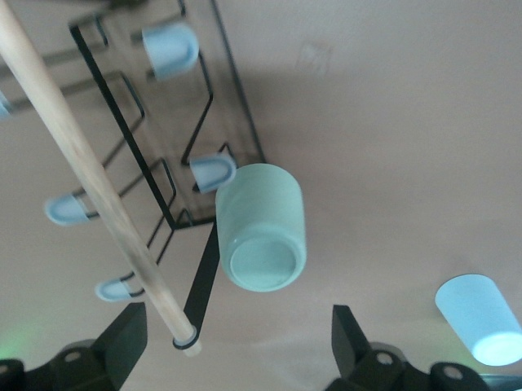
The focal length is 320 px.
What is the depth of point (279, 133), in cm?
32.5
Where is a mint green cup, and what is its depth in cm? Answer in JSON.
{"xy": [261, 239], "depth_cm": 20.8}
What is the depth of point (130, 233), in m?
0.180
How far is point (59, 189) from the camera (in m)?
0.369
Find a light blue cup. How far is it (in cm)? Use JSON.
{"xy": [480, 324], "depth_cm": 35.1}
